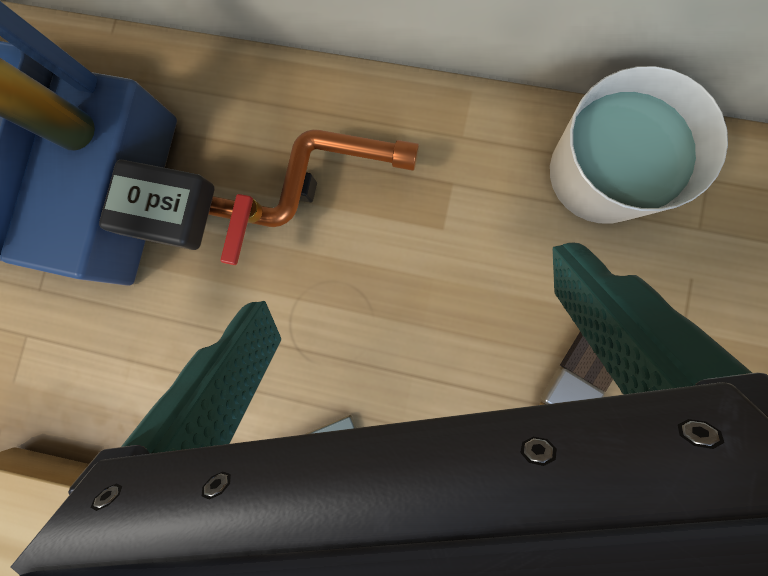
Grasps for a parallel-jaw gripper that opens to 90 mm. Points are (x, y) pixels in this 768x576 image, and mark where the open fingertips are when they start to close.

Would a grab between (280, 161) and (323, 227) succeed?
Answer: Yes

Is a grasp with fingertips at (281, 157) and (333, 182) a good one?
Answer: Yes

